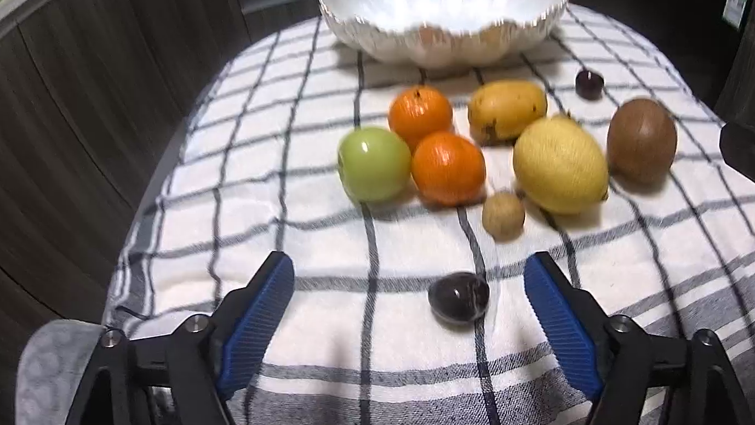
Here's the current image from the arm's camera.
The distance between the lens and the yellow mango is 23 cm.
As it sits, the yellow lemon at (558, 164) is 5 cm tall.
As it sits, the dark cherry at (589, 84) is 2 cm tall.
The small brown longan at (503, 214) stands 2 cm high.
